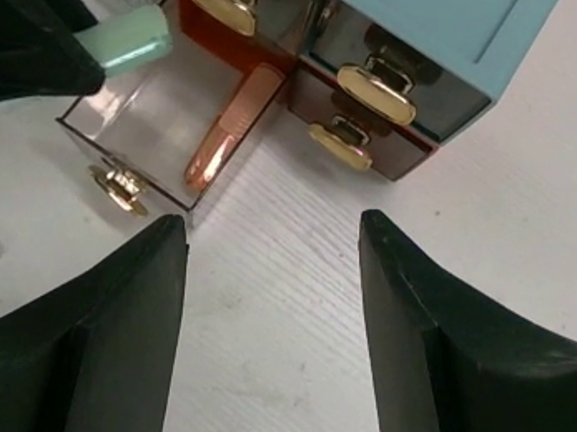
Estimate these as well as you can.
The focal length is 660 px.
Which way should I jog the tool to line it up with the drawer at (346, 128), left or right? Right
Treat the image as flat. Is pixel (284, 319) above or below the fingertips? Below
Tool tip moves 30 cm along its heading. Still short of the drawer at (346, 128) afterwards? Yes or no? No
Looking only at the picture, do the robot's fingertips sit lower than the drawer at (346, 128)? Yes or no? Yes
